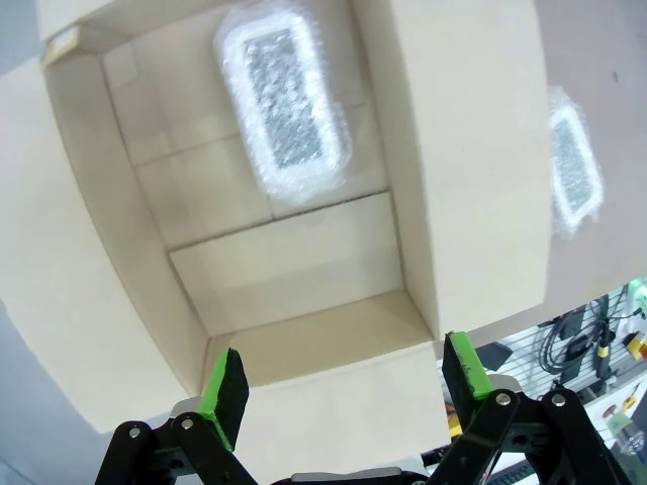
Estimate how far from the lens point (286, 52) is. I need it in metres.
about 0.247 metres

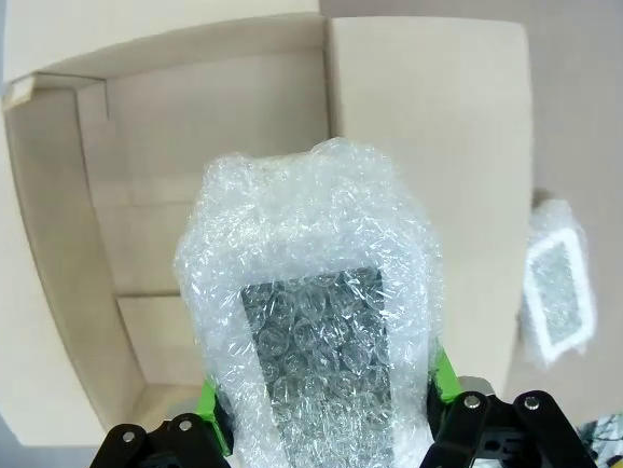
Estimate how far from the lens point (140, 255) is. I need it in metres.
about 0.375 metres

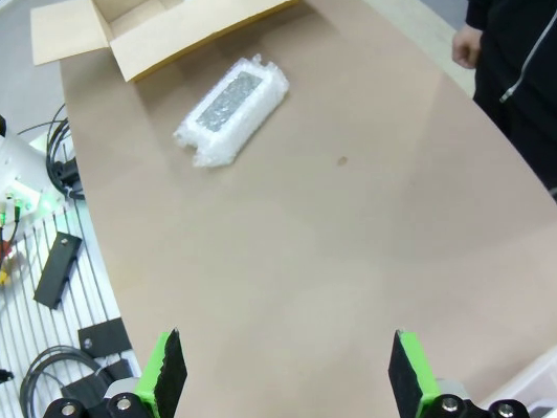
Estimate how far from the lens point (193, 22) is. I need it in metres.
about 0.490 metres

